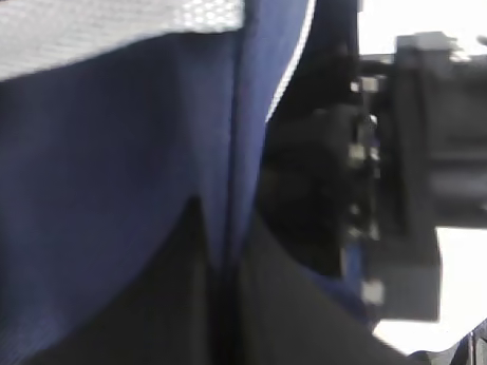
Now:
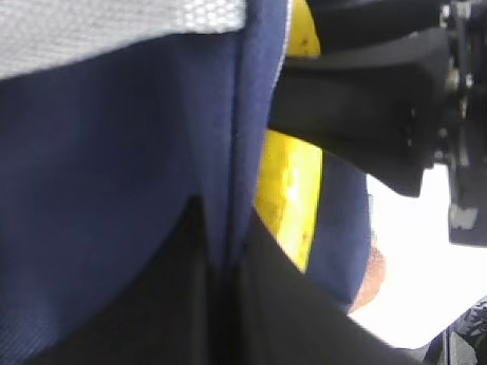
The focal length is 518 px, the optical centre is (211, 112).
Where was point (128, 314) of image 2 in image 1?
on the gripper
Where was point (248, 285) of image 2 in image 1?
on the gripper
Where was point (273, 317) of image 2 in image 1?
on the gripper
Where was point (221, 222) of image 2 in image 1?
on the gripper
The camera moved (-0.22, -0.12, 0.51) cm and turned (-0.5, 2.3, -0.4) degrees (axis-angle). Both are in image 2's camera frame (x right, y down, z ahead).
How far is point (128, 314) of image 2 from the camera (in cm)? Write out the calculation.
Same point in image 1: it moves with the camera, so can't triangulate
Estimated depth ≈ 7.1 cm
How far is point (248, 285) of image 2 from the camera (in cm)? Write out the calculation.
Same point in image 1: it moves with the camera, so can't triangulate
Estimated depth ≈ 8.1 cm
